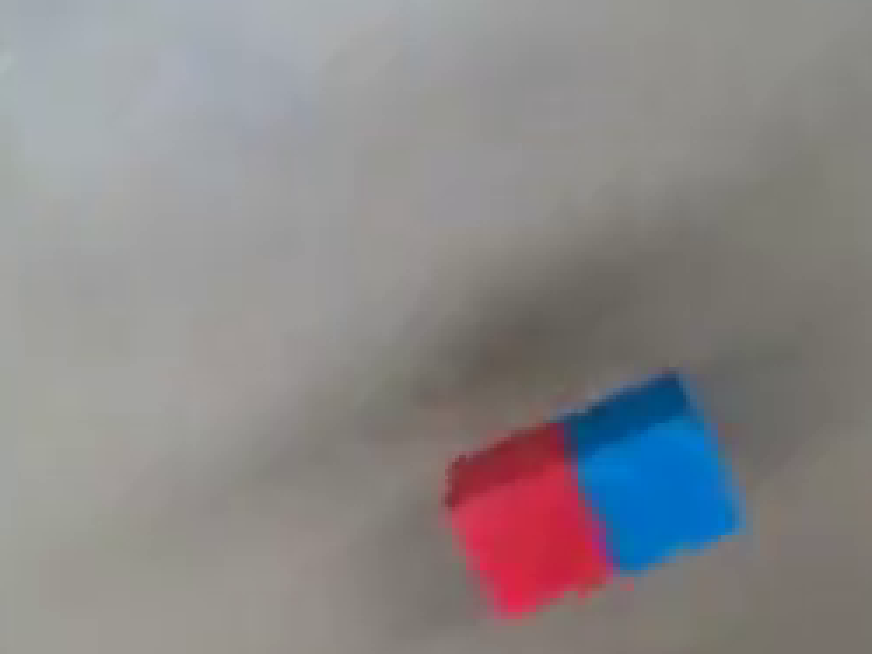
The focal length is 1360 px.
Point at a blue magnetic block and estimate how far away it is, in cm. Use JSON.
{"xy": [649, 459], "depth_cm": 35.0}
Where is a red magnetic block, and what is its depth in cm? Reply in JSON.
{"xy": [523, 522], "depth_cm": 35.3}
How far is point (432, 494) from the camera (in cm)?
38.8
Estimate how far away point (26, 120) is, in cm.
35.9
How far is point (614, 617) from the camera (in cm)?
39.9
